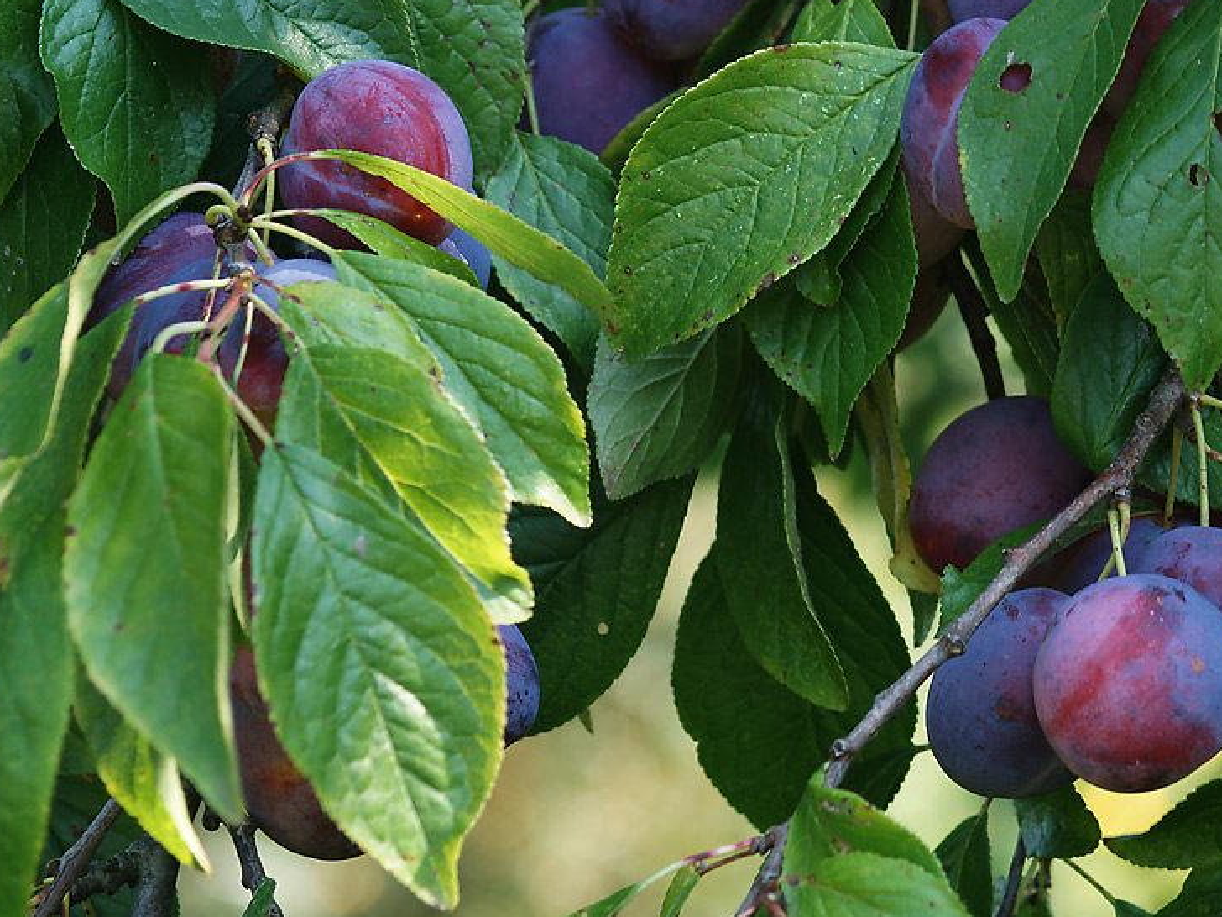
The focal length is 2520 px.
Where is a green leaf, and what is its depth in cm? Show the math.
Position in the image: (373, 664)
Edge pixels: (284, 378), (454, 904)
Size in pixels = √((454 - 284)² + (904 - 378)²) = 553 px
True size ≈ 7.4 cm
Distance = focal length × true size / size in pixels = 2520 × 7.4 / 553 = 33.7 cm
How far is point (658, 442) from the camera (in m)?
0.46
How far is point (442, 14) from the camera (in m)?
0.47
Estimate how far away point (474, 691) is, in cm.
34.1
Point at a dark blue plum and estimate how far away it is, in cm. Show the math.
Position in the image: (997, 704)
Edge pixels: (984, 796), (1013, 592)
Size in pixels = √((1013 - 984)² + (796 - 592)²) = 206 px
True size ≈ 3.6 cm
Distance = focal length × true size / size in pixels = 2520 × 3.6 / 206 = 44.0 cm
